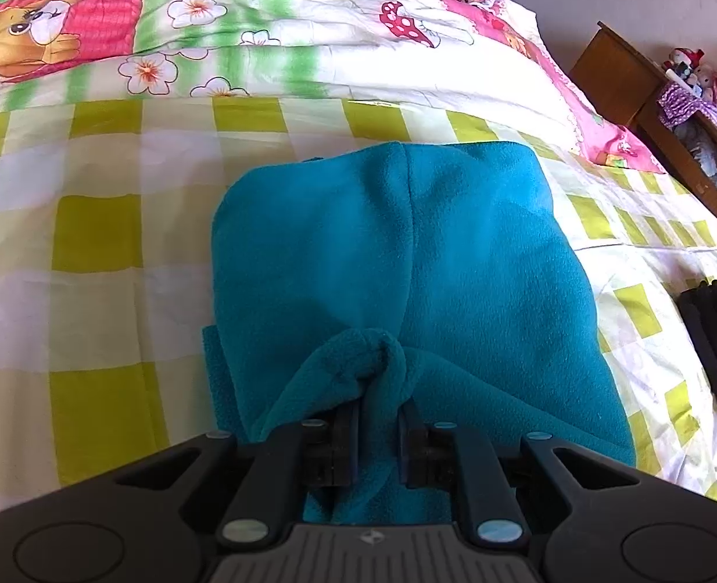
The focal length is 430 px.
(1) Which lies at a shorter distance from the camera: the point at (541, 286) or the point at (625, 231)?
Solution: the point at (541, 286)
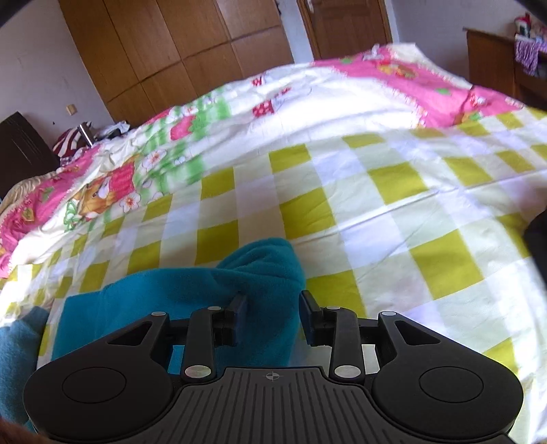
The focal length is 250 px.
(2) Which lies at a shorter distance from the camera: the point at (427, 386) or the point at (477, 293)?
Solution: the point at (427, 386)
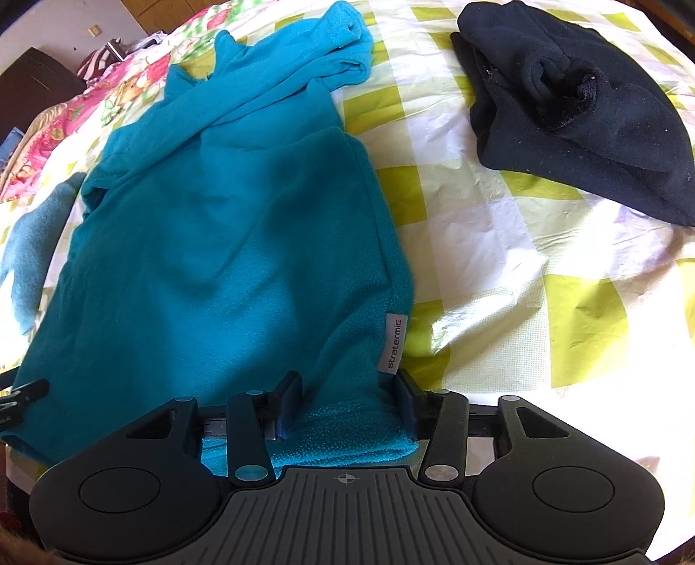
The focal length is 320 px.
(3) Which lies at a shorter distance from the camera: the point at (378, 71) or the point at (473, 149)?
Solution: the point at (473, 149)
